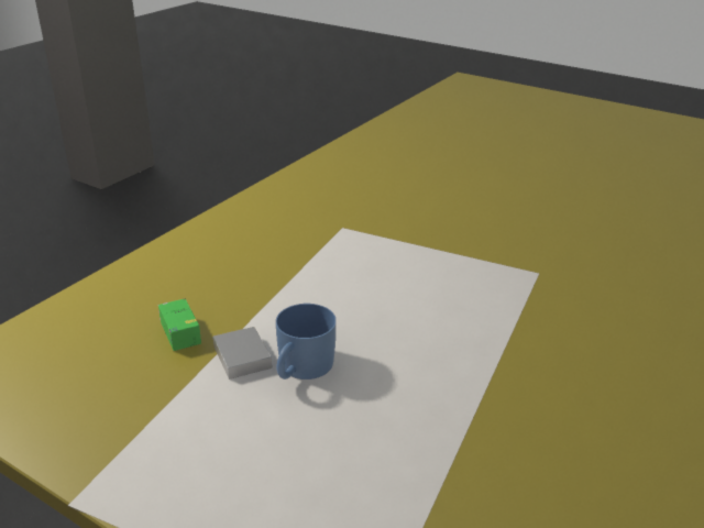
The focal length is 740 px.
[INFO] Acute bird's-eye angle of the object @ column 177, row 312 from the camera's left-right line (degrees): 64 degrees
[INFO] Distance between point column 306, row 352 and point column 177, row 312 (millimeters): 208 mm
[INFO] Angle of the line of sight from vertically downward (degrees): 59 degrees
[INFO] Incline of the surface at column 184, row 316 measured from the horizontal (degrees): 0 degrees
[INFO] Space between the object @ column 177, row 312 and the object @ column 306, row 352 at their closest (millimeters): 111 mm
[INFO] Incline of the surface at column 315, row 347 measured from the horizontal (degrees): 89 degrees
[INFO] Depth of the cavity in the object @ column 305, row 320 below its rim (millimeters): 65 mm
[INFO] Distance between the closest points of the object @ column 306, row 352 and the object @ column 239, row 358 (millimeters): 9 mm
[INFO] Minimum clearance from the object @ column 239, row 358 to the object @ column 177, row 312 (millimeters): 19 mm
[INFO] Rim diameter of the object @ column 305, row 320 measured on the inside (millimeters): 73 mm
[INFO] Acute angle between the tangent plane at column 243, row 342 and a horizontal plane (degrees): 0 degrees
